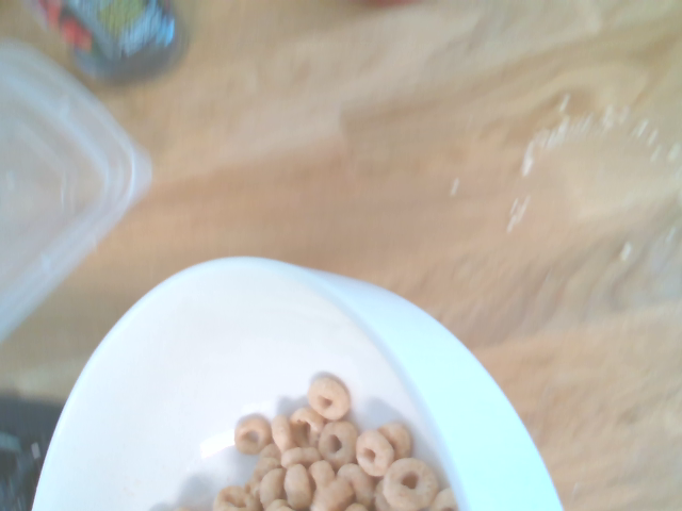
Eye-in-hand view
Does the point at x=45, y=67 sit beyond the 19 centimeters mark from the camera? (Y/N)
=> Y
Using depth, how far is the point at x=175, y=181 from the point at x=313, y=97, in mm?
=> 90
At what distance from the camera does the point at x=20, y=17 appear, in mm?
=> 400
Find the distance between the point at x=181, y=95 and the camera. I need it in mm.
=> 374
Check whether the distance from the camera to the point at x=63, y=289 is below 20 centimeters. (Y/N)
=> N
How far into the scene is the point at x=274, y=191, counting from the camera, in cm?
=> 35.1
